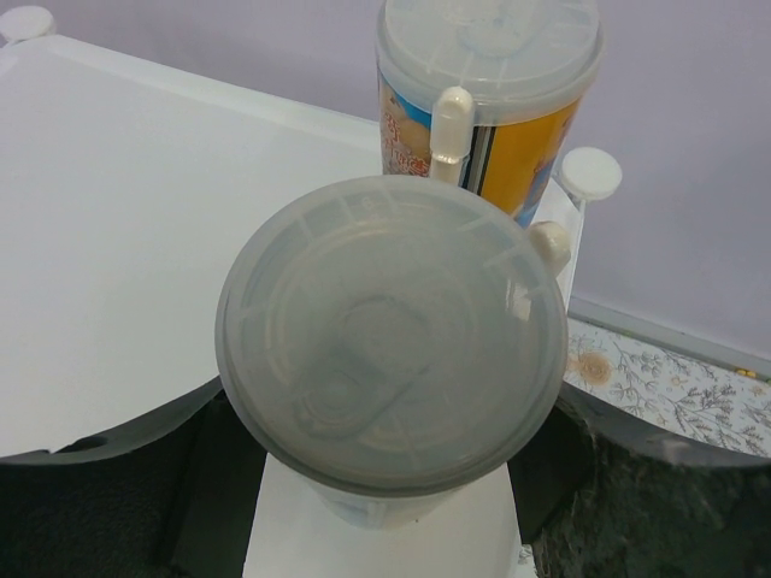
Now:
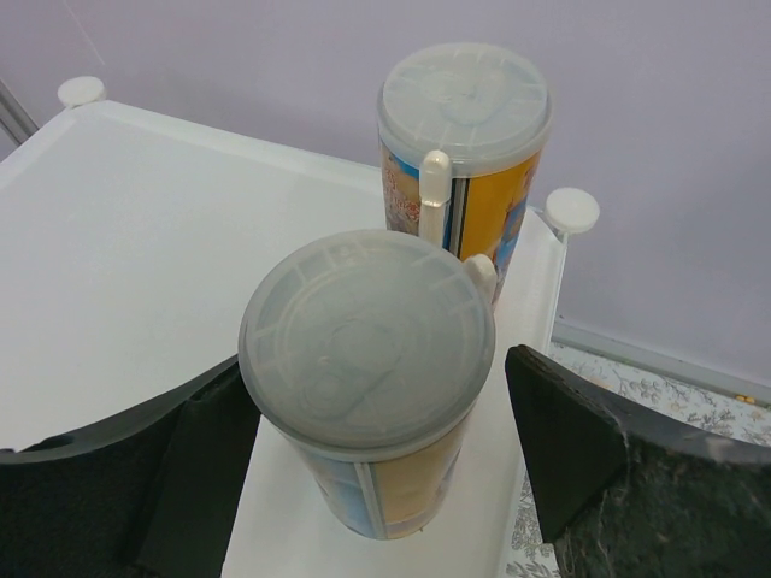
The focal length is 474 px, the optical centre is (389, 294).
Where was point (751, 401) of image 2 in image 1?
[752, 375]
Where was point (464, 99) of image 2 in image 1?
[490, 22]
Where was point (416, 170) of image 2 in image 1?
[427, 114]
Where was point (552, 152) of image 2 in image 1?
hidden
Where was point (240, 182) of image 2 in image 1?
[214, 134]
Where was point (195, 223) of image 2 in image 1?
[162, 181]
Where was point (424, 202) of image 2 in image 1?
[436, 158]
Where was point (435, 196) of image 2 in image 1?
[451, 150]
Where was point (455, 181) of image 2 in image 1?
[477, 130]
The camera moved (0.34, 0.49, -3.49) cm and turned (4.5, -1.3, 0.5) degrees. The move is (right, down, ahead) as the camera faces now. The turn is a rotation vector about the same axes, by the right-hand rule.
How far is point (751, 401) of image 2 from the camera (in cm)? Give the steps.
Match in image 1: (752, 375)
Lens distortion: small
With the camera's turn undone = (752, 375) rotated by (-4.5, 1.3, -0.5) degrees = (777, 412)
Disparity in x = 777 − 751 = 26 px
Pixels from centre = 777 − 389 = 388 px
Depth = (focal length × move right − pixels from centre × move ahead) / disparity = (474 × 0.34 − 388 × (-3.49)) / 26 = (161.16 − (-1354.12)) / 26 = 1515.28 / 26 = 58.3 cm
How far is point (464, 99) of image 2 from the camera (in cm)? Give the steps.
Match in image 1: (490, 22)
Lens distortion: small
With the camera's turn undone = (490, 22) rotated by (-4.5, 1.3, -0.5) degrees = (495, 67)
Disparity in y = 67 − 99 = -32 px
Pixels from centre = 67 − 294 = -227 px
Depth = (focal length × move down − pixels from centre × move ahead) / disparity = (474 × 0.49 − (-227) × (-3.49)) / (-32) = (232.26 − 792.23) / (-32) = -559.97 / (-32) = 17.5 cm
